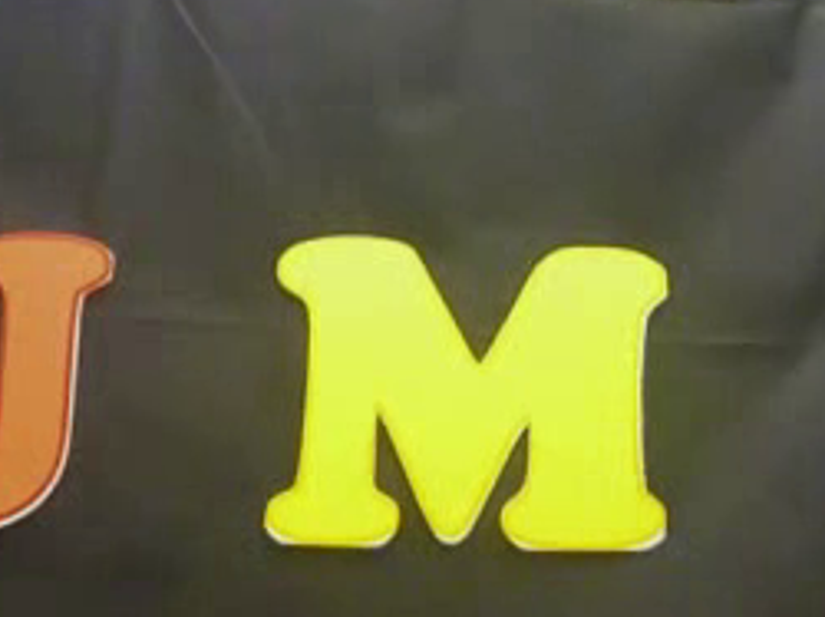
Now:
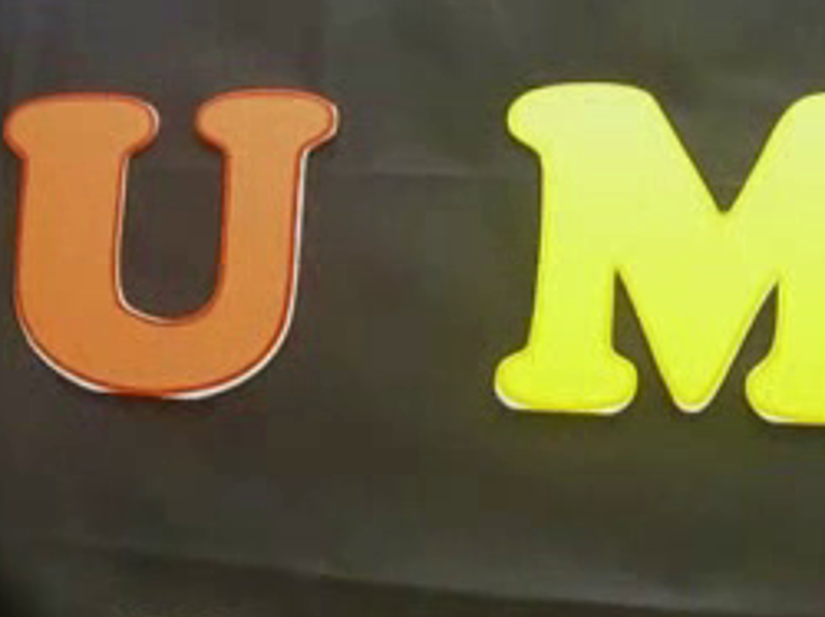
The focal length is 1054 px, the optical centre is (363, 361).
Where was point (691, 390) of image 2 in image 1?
[450, 523]
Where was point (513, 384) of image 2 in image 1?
[282, 520]
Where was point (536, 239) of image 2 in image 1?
[303, 384]
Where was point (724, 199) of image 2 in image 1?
[478, 347]
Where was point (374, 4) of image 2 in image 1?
[154, 150]
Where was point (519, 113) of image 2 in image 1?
[289, 264]
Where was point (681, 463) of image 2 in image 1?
[442, 589]
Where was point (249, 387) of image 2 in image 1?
[25, 524]
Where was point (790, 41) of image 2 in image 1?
[545, 196]
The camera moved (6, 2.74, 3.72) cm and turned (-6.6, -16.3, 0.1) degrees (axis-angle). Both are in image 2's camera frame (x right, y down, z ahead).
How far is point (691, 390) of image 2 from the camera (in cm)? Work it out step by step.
Same point in image 1: (450, 523)
Lens distortion: too large to triangulate
Estimated depth: about 79.1 cm
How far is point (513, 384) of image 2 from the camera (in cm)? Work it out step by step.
Same point in image 1: (282, 520)
Lens distortion: too large to triangulate
Estimated depth: about 82.1 cm
